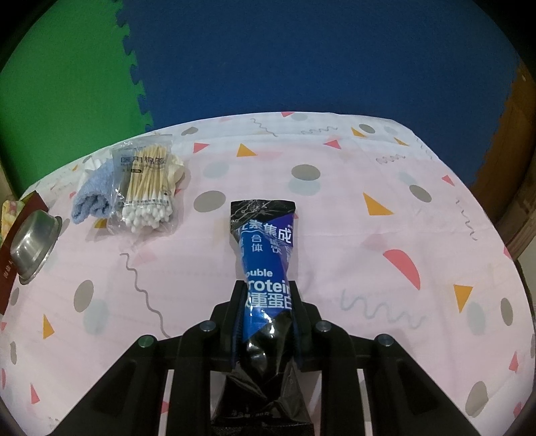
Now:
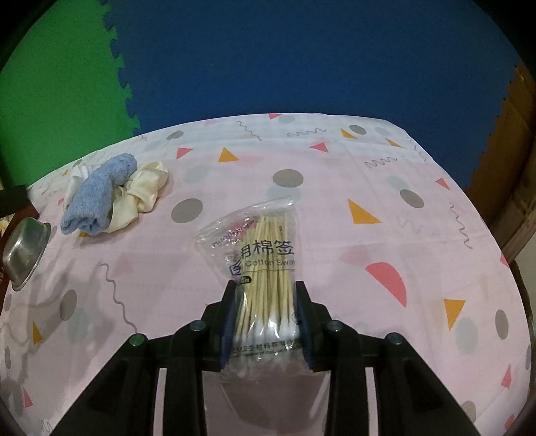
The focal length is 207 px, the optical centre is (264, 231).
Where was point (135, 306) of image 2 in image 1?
[159, 293]
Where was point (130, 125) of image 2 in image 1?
[142, 121]
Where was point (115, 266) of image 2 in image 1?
[136, 255]
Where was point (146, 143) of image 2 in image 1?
[160, 138]
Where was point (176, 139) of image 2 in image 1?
[191, 134]
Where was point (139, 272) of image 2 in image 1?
[162, 260]
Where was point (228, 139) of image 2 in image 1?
[244, 135]
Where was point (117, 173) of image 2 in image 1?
moved
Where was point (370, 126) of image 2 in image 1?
[378, 126]
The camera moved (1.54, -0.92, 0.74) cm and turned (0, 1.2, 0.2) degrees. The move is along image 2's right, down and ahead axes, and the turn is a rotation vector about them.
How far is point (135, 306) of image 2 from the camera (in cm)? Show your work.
Match in image 1: (159, 293)
Lens distortion: too large to triangulate
Depth by eye ≈ 12.1 cm
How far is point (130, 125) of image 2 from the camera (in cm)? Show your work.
Match in image 1: (142, 121)
Lens distortion: too large to triangulate
Depth by eye ≈ 33.2 cm
